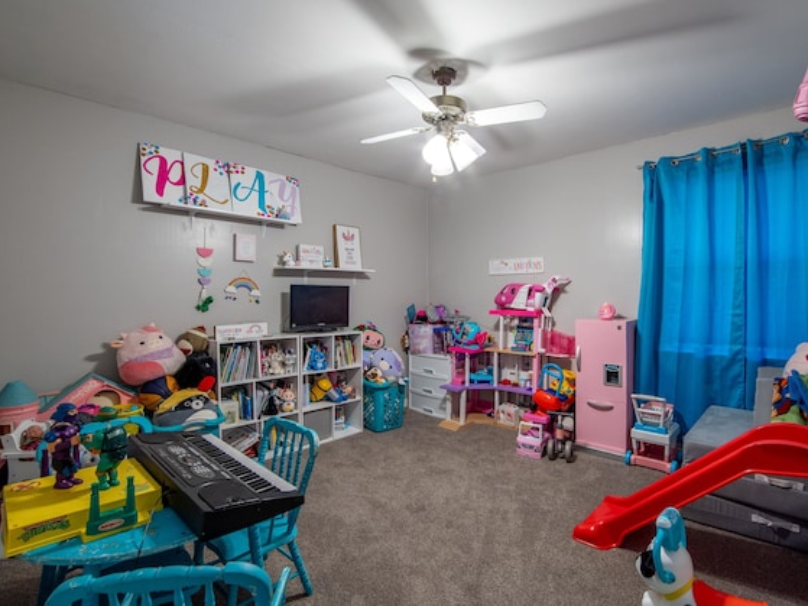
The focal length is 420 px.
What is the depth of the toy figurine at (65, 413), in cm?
129.7
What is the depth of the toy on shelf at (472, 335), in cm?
401.6
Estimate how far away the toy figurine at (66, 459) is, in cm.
116.3
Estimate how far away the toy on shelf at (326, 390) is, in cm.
357.8
